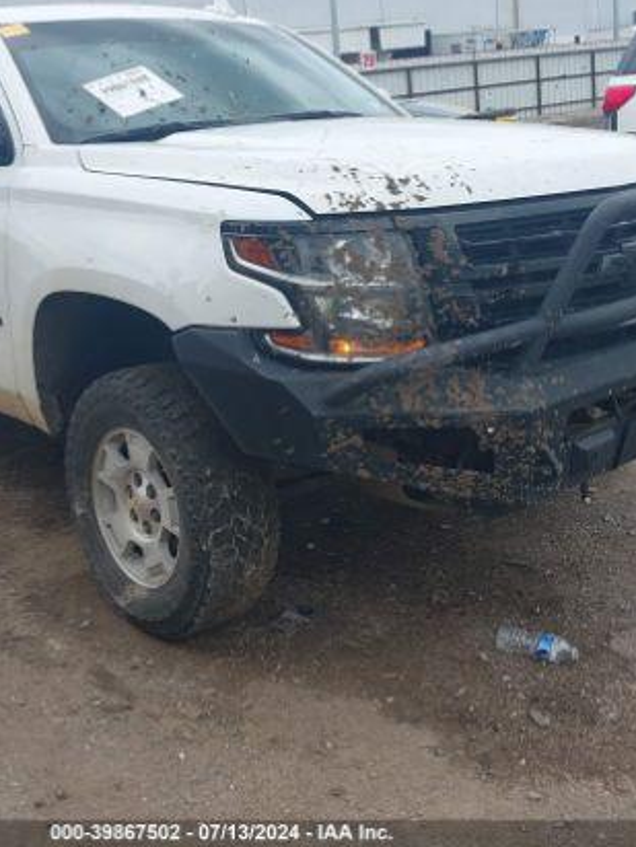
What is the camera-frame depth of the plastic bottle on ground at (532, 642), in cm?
326.6
